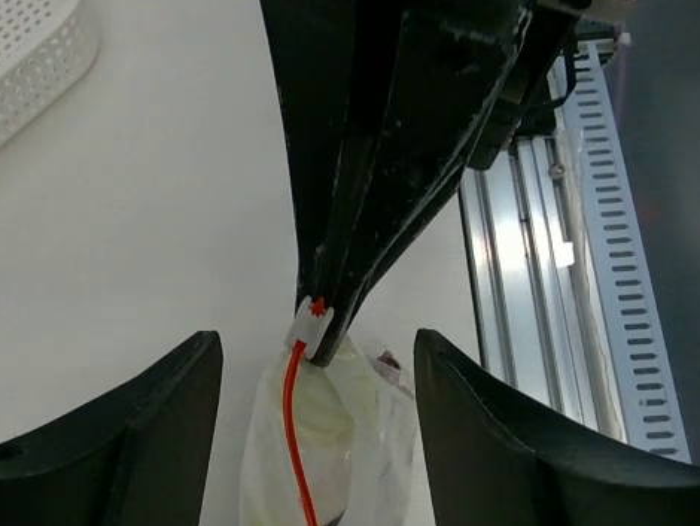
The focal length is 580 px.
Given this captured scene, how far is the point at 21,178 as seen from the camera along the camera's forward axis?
18.76 inches

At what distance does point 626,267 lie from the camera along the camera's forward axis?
1.472 feet

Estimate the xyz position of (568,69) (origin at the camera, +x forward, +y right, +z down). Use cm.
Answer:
(47.9, 17.4, -15.5)

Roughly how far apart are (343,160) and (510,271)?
334 mm

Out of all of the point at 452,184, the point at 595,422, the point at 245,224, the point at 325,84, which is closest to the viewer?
the point at 325,84

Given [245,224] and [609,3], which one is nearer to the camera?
[609,3]

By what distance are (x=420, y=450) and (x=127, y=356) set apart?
230 mm

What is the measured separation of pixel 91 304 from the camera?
445mm

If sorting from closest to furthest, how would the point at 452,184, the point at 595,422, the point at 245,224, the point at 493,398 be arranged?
the point at 493,398, the point at 452,184, the point at 595,422, the point at 245,224

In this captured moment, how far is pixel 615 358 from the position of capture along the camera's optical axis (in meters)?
0.430

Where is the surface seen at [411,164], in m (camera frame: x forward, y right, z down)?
(0.136, 0.014, -0.023)

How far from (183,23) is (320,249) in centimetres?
44.3

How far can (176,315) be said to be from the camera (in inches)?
17.41

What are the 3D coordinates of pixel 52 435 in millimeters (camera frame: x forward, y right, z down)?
(80, -42, 25)

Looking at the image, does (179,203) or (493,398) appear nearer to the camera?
(493,398)

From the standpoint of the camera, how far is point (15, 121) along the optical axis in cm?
47.0

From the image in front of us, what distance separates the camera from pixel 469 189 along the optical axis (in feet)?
1.542

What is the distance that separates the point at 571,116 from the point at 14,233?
0.467 m

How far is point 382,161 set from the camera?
138mm

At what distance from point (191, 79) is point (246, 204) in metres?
0.130

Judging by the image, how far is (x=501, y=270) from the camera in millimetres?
451

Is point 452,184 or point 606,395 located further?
point 606,395

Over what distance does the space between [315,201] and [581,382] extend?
0.340 metres
